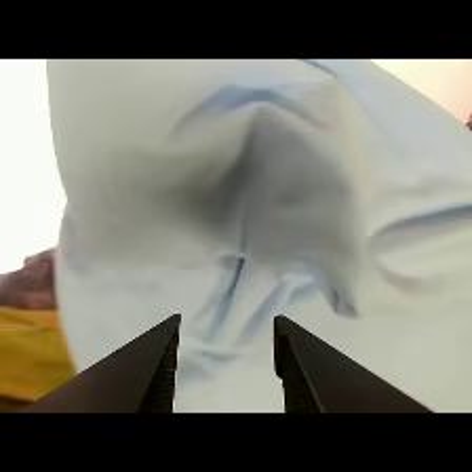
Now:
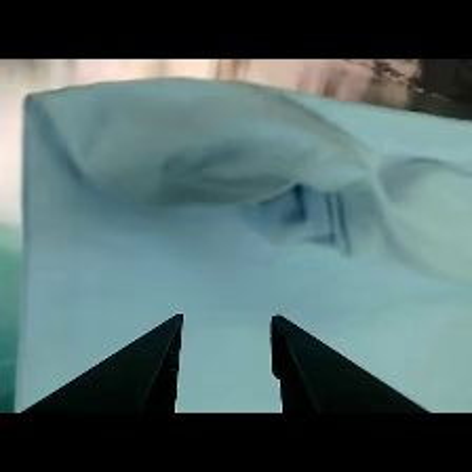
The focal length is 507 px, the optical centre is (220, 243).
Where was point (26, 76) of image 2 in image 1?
out of view
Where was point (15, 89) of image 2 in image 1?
out of view
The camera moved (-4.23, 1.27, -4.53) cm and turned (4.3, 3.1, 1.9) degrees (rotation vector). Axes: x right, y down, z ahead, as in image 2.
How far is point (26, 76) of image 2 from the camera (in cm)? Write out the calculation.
Same point in image 1: out of view, so can't triangulate
Depth ≈ 24.6 cm
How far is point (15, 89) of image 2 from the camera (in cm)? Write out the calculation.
Same point in image 1: out of view, so can't triangulate
Depth ≈ 24.6 cm
